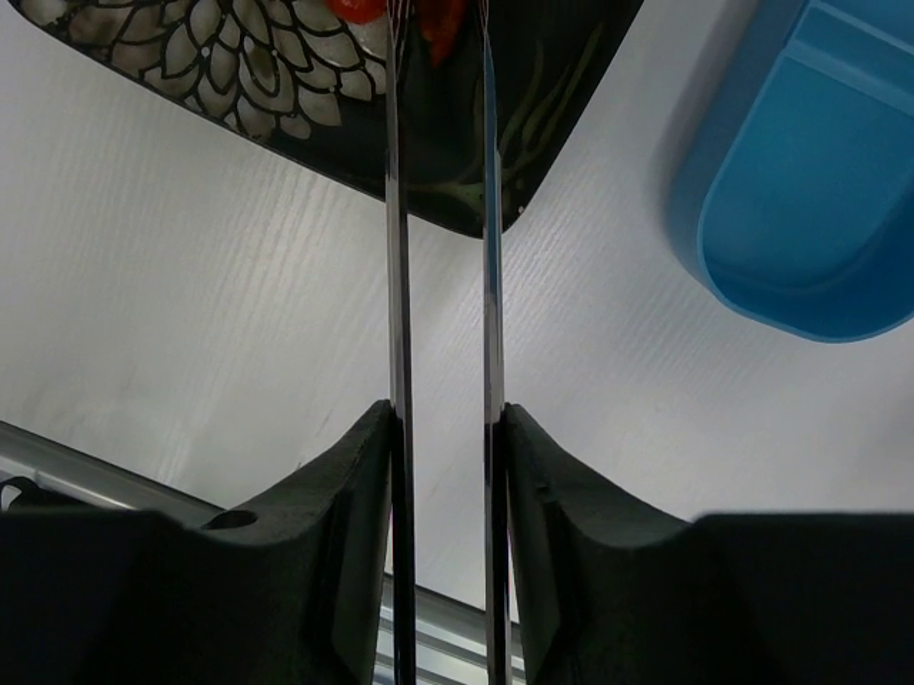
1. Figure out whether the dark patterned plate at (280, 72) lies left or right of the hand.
left
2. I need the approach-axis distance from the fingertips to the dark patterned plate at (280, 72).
about 12.6 cm
